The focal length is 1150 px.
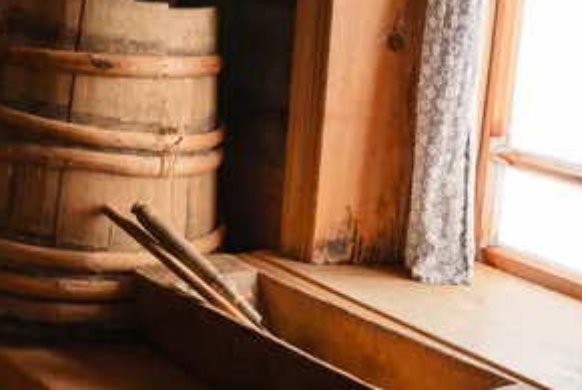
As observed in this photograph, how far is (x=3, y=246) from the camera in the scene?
206 centimetres

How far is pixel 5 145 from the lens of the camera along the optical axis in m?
2.05

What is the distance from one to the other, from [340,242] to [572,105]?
1.64 ft

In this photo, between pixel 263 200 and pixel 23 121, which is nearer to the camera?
pixel 23 121

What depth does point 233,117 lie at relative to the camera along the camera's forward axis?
2.44 m

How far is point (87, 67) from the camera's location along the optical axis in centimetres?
199

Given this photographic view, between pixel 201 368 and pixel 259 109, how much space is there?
0.63m

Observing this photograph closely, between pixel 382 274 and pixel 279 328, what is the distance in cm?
24

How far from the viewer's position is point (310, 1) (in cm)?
216

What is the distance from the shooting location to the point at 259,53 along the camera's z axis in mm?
2358

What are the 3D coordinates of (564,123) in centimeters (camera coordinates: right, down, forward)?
(49, -13, 214)

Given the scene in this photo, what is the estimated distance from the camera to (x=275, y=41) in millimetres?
2319

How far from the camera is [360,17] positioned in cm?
216

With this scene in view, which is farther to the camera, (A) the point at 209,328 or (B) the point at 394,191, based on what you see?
(B) the point at 394,191

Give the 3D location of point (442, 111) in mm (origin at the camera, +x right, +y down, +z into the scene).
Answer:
(274, -151, 2140)

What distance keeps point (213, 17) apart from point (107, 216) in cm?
42

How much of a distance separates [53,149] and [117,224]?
174 mm

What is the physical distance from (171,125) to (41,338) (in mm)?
475

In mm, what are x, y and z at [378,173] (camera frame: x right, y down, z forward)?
(169, -40, 2266)

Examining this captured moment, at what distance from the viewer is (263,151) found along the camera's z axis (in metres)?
2.38
